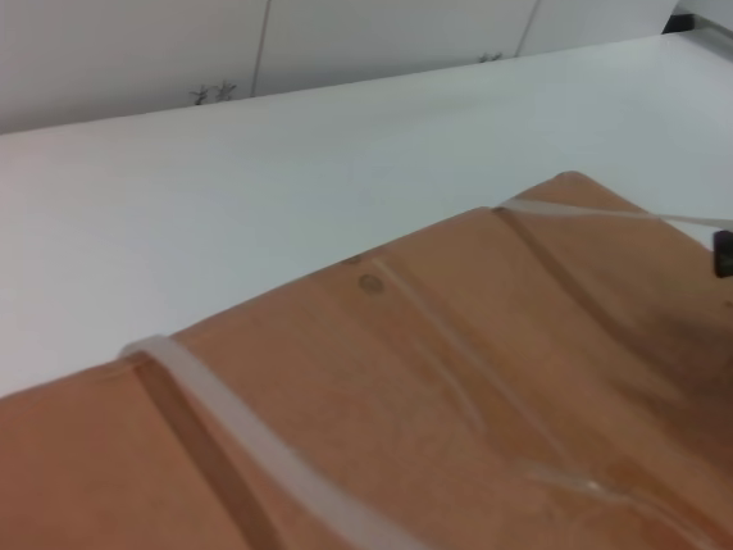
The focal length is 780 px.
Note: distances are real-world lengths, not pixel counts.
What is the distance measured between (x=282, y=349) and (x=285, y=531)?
119 mm

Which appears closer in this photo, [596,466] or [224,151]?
[596,466]

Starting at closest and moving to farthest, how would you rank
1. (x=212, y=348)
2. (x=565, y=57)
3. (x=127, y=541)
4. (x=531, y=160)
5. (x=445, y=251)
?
1. (x=127, y=541)
2. (x=212, y=348)
3. (x=445, y=251)
4. (x=531, y=160)
5. (x=565, y=57)

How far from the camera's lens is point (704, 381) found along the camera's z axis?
513mm

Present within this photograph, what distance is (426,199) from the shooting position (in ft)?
2.079

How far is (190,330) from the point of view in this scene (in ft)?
1.477

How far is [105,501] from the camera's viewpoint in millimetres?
351

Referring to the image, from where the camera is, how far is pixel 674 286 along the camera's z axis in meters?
0.596

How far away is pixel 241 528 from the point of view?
13.93 inches

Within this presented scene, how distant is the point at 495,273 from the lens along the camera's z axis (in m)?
0.557

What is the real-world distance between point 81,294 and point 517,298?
28.2cm

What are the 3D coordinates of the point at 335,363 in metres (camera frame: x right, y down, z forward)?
(-0.018, 0.051, 0.449)

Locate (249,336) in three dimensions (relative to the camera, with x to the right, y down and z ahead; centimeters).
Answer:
(-6.8, 3.6, 45.3)

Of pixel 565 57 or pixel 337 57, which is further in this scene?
pixel 565 57

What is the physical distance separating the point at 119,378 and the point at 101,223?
0.485 feet

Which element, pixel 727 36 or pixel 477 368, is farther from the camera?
pixel 727 36

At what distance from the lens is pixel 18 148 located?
1.854 feet

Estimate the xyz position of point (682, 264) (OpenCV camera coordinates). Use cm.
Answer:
(25.0, -0.8, 62.5)

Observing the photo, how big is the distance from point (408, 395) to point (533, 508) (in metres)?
0.089

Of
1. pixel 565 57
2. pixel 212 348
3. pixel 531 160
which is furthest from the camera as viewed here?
pixel 565 57

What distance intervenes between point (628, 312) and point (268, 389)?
27.5cm

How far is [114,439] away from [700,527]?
0.303 metres

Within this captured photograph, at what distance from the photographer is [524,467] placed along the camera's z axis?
0.420 metres
